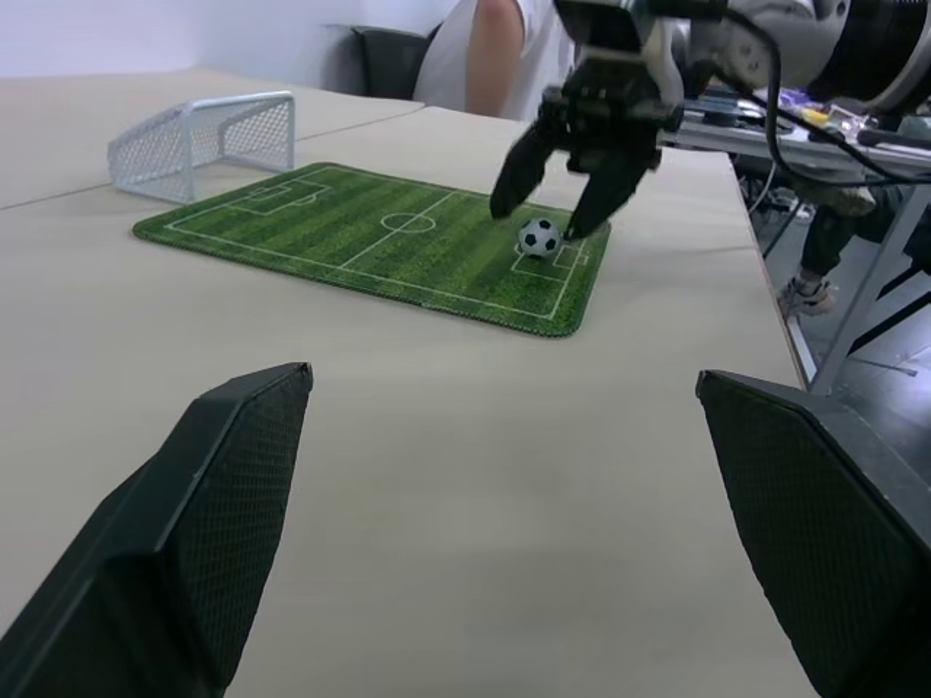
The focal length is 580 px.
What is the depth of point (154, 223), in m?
0.295
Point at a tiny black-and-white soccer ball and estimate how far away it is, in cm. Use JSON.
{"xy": [538, 236], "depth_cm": 30.8}
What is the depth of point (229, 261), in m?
0.270
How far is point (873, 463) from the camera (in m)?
0.064
